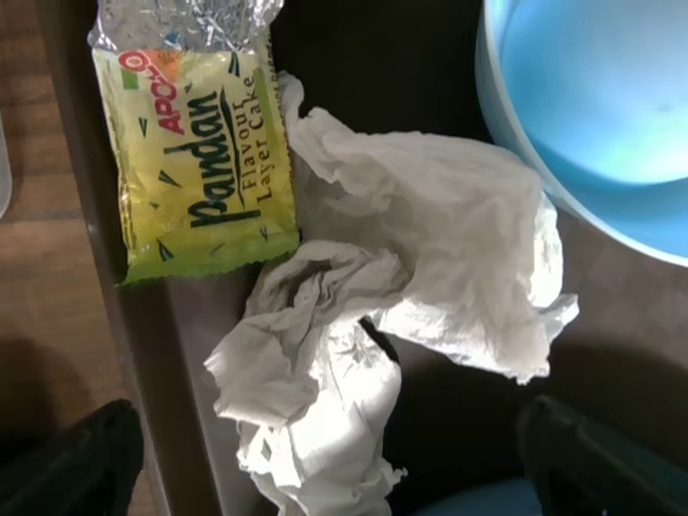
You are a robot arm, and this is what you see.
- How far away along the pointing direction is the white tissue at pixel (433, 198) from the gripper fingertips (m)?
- Something like 0.038 meters.
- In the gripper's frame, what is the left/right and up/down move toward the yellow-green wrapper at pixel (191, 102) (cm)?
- The gripper should go 4.0 centimeters left and 5.3 centimeters up.
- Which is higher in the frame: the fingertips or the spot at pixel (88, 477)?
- The fingertips are higher in the frame.
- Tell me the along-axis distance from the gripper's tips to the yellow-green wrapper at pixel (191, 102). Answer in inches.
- Close to 3.0 inches.
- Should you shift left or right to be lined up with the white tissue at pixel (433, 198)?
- My answer: right.
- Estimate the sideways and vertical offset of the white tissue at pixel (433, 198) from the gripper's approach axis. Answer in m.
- The in-plane displacement from the gripper axis to the white tissue at pixel (433, 198) amounts to 0.027 meters right and 0.035 meters up.
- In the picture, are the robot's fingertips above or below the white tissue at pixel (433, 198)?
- The robot's fingertips appear below the white tissue at pixel (433, 198) in the picture.
